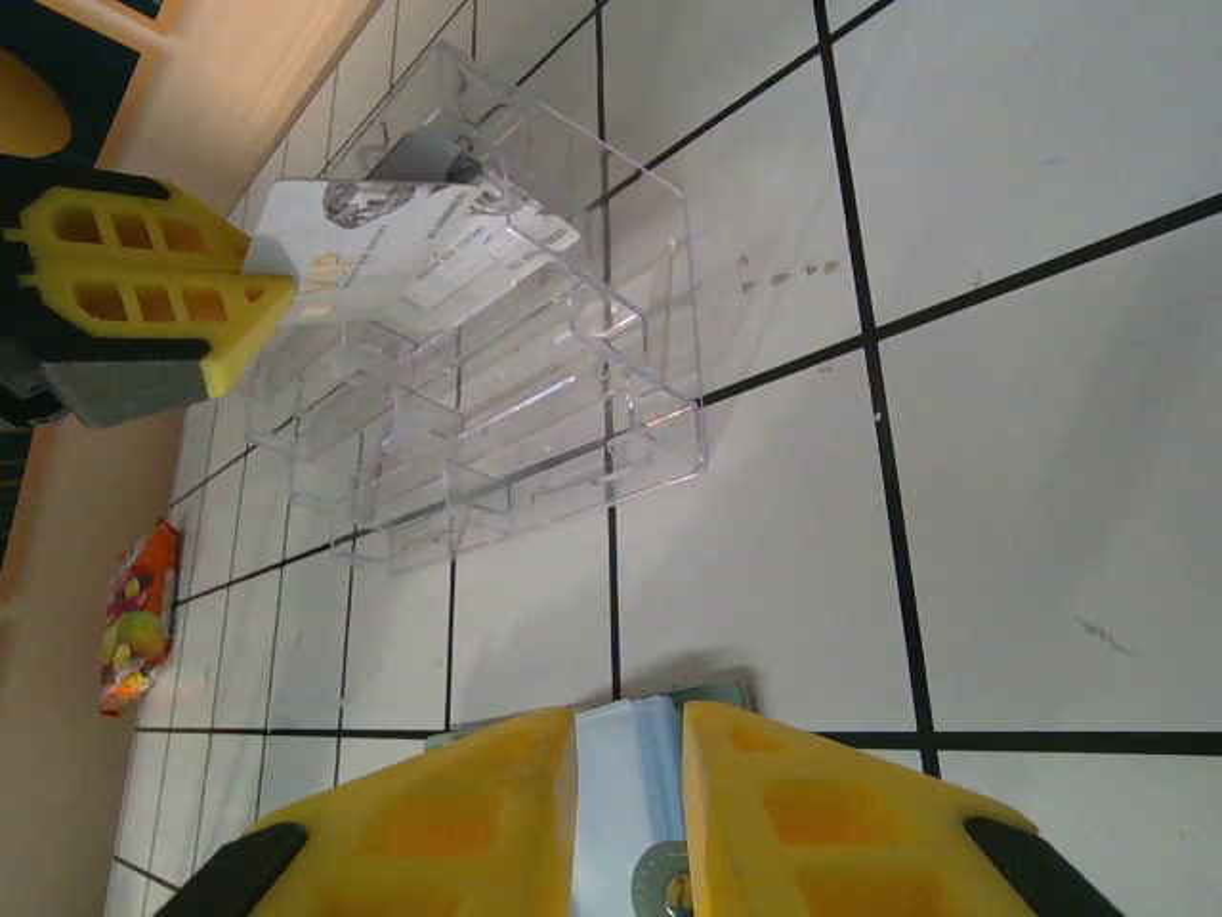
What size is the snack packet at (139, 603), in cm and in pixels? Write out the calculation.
Real size ≈ 13.4 cm
Edge pixels: (132, 701), (144, 538)
Size in pixels = sqrt((144 - 132)^2 + (701 - 538)^2) = 163 px
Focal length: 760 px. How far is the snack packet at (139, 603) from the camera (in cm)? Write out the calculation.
Depth = focal length * real size / size in pixels = 760 * 13.4 / 163 = 62.5 cm
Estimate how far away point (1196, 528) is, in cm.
13.9
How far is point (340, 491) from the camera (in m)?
0.426
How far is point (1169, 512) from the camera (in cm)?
14.3
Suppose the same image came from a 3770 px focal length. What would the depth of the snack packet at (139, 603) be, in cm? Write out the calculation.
Depth = focal length * real size / size in pixels = 3770 * 13.4 / 163 = 309.9 cm
